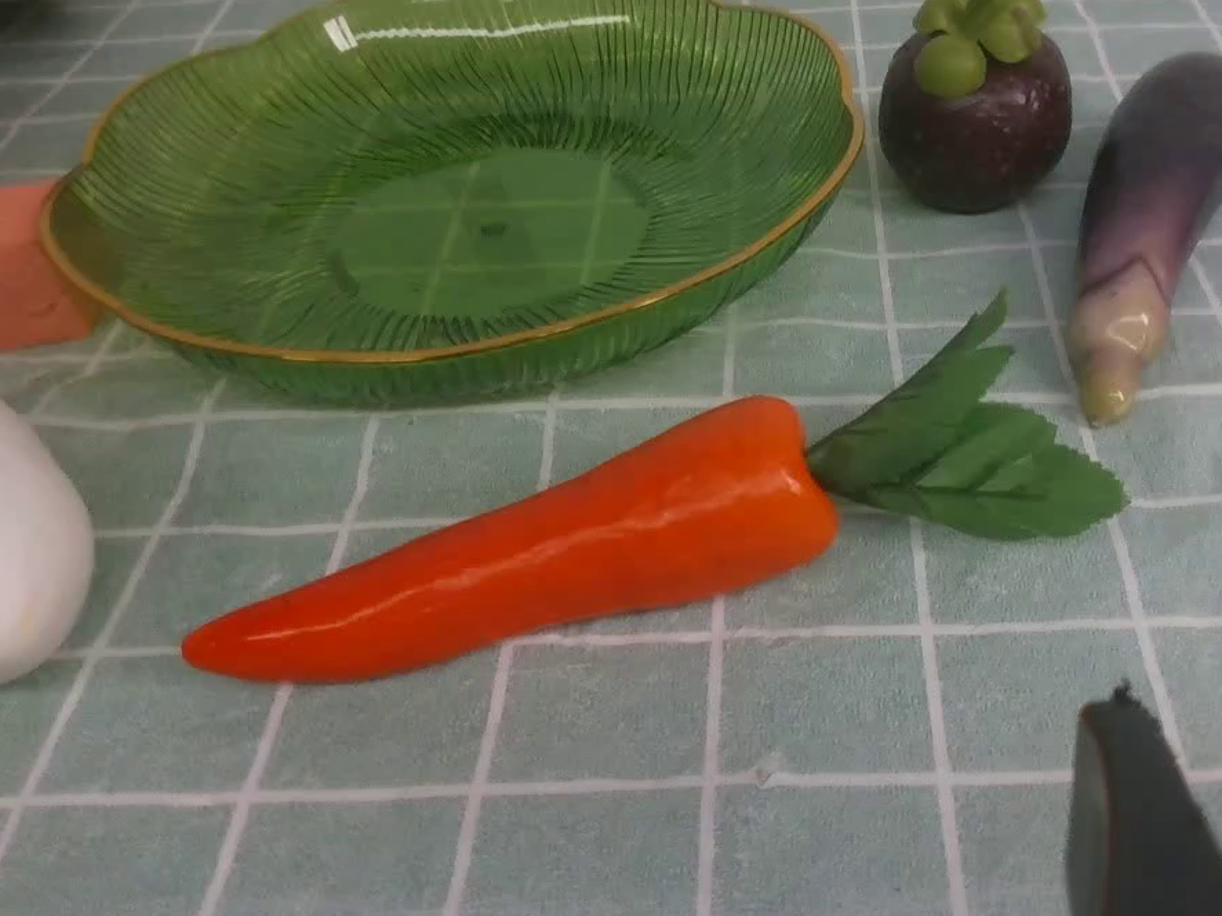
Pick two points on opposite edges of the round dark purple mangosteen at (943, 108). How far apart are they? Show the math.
Real size ≈ 6.3 cm
Endpoints: (878, 133), (1065, 63)
Size in pixels = √((1065 − 878)² + (133 − 63)²) = 200 px
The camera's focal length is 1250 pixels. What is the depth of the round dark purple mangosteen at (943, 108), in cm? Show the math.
Distance = focal length × real size / size in pixels = 1250 × 6.3 / 200 = 39.4 cm
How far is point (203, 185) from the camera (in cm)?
43.0
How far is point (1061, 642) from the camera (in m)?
0.280
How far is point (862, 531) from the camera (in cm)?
30.8
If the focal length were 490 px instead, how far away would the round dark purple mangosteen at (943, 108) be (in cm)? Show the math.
Distance = focal length × real size / size in pixels = 490 × 6.3 / 200 = 15.4 cm
